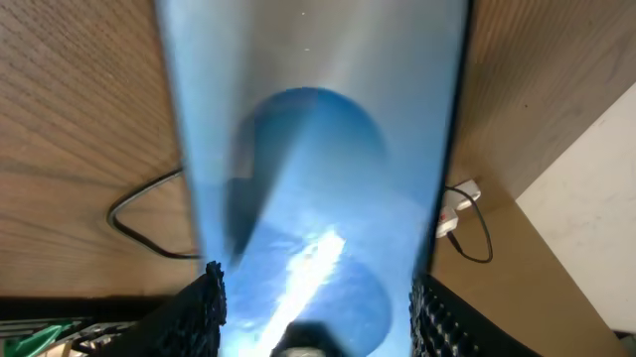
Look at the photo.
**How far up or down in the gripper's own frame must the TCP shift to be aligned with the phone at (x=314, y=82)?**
The TCP, moving up or down in the tool frame to center on the phone at (x=314, y=82), needs to go 3.8 centimetres up.

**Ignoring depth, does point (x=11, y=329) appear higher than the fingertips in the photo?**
No.

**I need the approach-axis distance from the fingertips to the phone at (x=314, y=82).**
Along where the gripper points, the separation between its tips and the phone at (x=314, y=82) is 13.5 centimetres.

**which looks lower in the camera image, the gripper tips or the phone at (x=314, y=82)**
The gripper tips are lower in the camera image.

